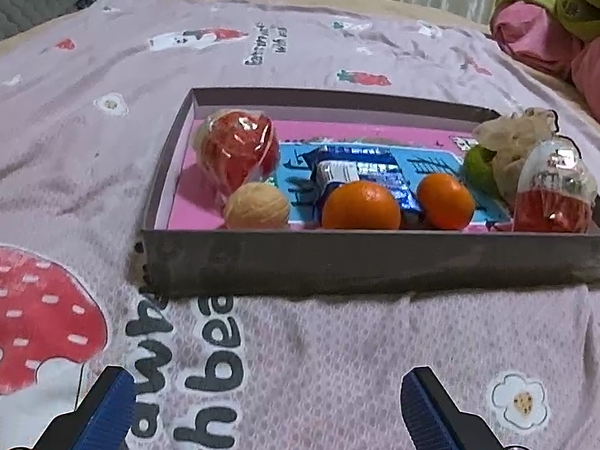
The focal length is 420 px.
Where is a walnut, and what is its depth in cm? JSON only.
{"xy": [257, 206], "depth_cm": 20.6}
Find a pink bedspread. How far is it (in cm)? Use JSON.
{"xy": [293, 407], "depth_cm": 15.7}
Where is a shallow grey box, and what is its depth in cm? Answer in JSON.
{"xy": [382, 264], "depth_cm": 19.4}
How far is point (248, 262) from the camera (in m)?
0.188
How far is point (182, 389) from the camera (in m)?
0.157
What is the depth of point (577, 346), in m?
0.180
